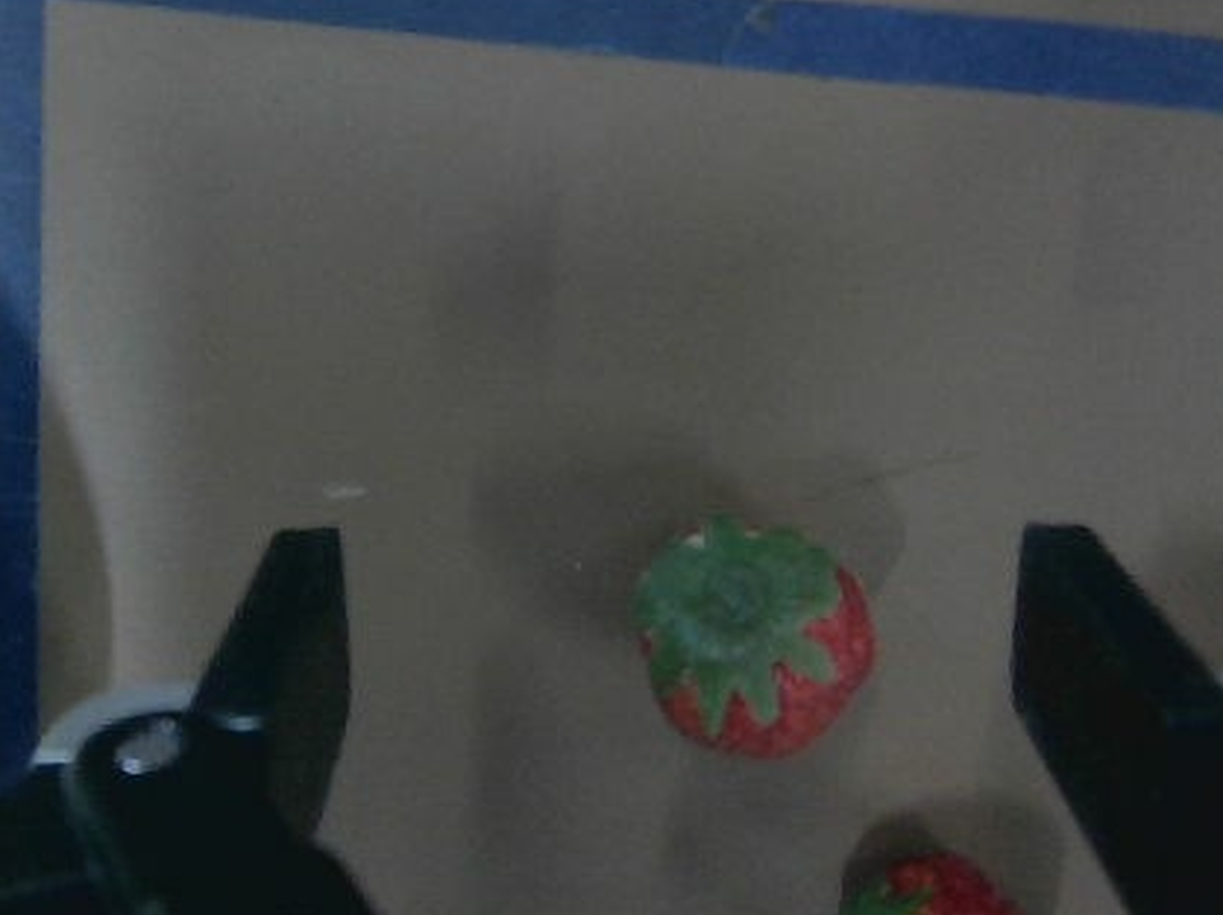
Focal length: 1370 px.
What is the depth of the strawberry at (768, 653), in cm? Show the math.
Real size ≈ 3.0 cm
Edges: (656, 563), (841, 712)
Size in pixels = √((841 - 656)² + (712 - 563)²) = 238 px
Depth = focal length · real size / size in pixels = 1370 · 3.0 / 238 = 17.3 cm
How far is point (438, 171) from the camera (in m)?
0.185
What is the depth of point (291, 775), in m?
0.123
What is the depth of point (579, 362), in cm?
19.3
